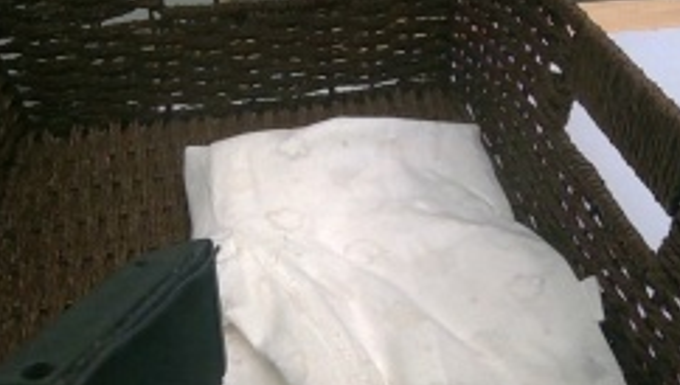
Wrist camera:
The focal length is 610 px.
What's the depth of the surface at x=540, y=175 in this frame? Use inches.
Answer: Approximately 10.9 in.
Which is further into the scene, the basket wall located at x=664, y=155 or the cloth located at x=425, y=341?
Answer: The cloth.
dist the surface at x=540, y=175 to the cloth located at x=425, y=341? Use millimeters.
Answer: Approximately 101 mm.
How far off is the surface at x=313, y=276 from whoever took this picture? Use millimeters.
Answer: Approximately 254 mm.
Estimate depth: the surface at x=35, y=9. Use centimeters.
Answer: Approximately 33.0 cm.
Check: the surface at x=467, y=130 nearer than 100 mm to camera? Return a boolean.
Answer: False
